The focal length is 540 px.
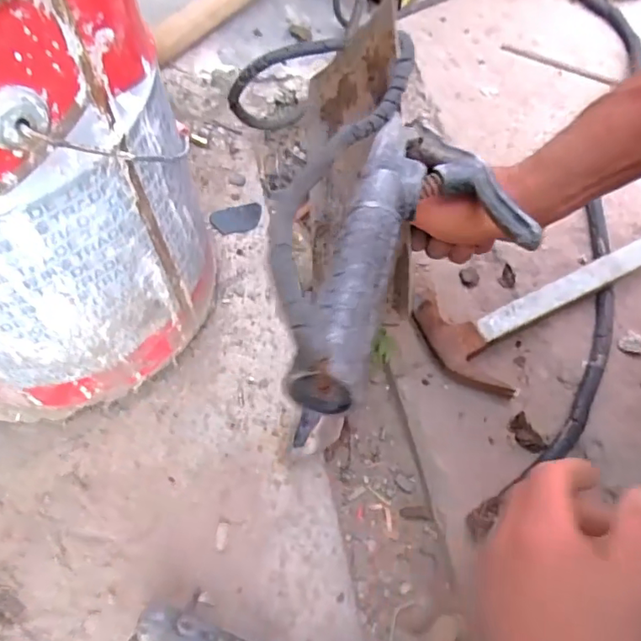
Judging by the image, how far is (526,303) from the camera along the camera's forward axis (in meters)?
0.535

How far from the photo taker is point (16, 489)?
48.2 centimetres

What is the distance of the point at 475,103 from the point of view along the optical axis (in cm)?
68.8

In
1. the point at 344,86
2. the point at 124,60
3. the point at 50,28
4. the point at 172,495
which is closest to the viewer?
the point at 50,28

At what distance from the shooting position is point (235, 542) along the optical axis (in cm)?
46.1

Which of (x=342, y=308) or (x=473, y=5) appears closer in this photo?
(x=342, y=308)

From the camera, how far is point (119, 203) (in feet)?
1.146

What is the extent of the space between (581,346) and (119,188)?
44.5 centimetres

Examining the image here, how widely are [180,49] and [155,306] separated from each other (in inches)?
14.02

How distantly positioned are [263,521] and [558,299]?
0.348 m

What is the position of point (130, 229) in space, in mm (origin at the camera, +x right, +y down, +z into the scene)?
(-129, -62, 370)

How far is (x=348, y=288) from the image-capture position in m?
0.281

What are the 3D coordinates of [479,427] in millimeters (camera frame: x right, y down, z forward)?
(150, 101, 511)

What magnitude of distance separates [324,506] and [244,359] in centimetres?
16.0

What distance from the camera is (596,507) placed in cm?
32.4

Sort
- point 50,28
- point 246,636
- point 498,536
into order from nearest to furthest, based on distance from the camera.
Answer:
1. point 50,28
2. point 498,536
3. point 246,636

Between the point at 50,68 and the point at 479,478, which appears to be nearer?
the point at 50,68

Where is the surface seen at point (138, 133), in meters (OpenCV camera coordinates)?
(-0.114, -0.117, 0.341)

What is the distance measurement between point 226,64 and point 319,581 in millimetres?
581

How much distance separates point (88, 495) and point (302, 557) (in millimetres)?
195

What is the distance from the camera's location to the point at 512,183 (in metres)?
0.368

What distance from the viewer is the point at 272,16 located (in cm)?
73.0

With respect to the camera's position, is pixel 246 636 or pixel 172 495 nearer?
pixel 246 636
